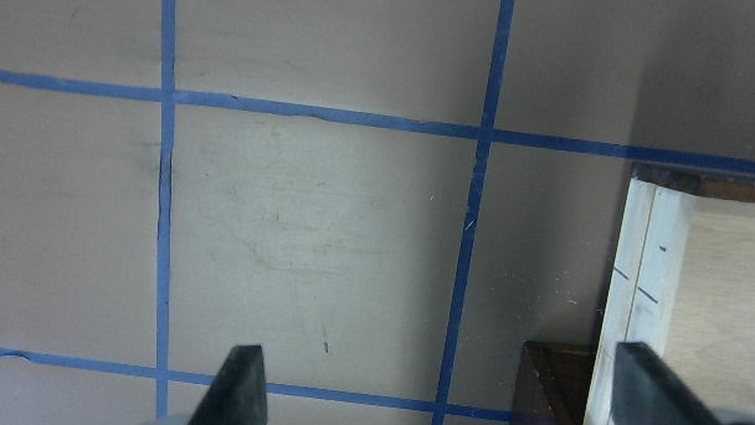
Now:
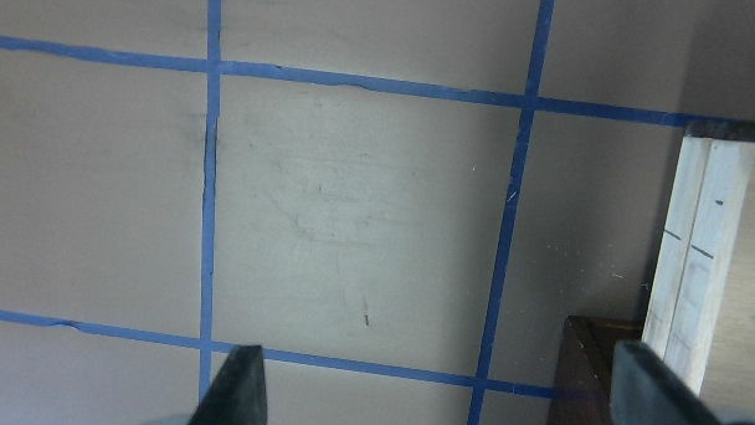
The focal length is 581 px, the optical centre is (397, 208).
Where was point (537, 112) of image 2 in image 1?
[493, 143]
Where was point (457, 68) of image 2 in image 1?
[414, 100]
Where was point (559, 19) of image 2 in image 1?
[514, 53]
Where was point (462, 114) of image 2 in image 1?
[420, 145]
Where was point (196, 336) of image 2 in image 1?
[152, 365]
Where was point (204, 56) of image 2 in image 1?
[158, 85]
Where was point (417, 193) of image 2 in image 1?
[376, 222]
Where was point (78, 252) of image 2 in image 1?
[29, 282]
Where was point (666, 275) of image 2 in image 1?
[614, 312]
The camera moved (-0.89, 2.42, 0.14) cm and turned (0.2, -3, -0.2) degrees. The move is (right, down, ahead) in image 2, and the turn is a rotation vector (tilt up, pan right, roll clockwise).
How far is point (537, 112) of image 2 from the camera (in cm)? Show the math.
Same point in image 1: (493, 143)
Lens distortion: small
With the camera's turn undone = (493, 143) rotated by (-0.2, 3, 0.2) degrees = (525, 145)
Shift in y = 145 - 112 = 33 px
Pixels from centre = 145 - 208 = -63 px
Depth = (focal length * move down - pixels from centre * move ahead) / shift = (581 * 2.42 - (-63) * 0.14) / 33 = (1406.02 - (-8.82)) / 33 = 1414.84 / 33 = 42.9 cm
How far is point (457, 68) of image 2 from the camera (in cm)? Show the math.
Same point in image 1: (414, 100)
Lens distortion: small
With the camera's turn undone = (414, 100) rotated by (-0.2, 3, 0.2) degrees = (445, 102)
Shift in y = 102 - 68 = 34 px
Pixels from centre = 102 - 208 = -106 px
Depth = (focal length * move down - pixels from centre * move ahead) / shift = (581 * 2.42 - (-106) * 0.14) / 34 = (1406.02 - (-14.84)) / 34 = 1420.86 / 34 = 41.8 cm
